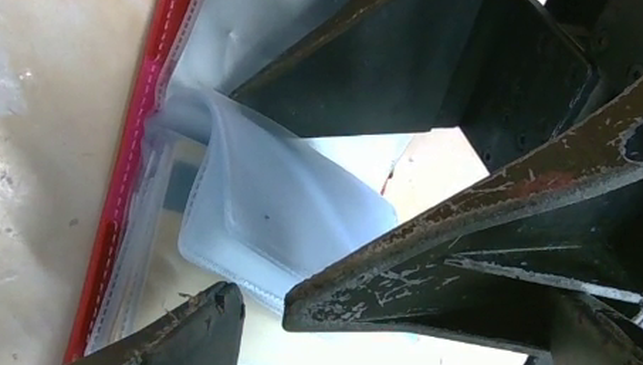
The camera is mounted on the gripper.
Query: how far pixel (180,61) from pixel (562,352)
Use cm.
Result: 12.3 cm
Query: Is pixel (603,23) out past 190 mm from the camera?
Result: no
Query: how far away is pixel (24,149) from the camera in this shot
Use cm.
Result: 14.5 cm
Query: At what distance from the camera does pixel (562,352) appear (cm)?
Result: 13.0 cm
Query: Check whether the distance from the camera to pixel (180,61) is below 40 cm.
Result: yes
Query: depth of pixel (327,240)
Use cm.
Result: 17.1 cm
